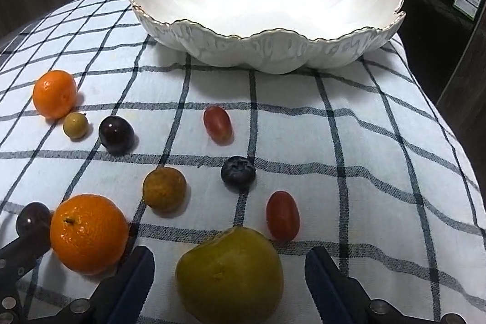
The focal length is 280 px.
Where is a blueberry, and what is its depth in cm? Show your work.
Pixel: (237, 174)
Edges: (223, 165), (254, 180)
Apparent size = √((254 − 223)² + (180 − 165)²) = 34 px
Physical size ≈ 2.1 cm
Depth = focal length × physical size / apparent size = 280 × 2.1 / 34 = 17.3 cm
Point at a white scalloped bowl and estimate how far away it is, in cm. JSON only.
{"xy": [272, 13], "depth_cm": 29.9}
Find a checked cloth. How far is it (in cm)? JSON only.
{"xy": [378, 175], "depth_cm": 17.0}
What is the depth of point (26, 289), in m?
0.14
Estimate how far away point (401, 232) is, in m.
0.15
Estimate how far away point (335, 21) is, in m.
0.28
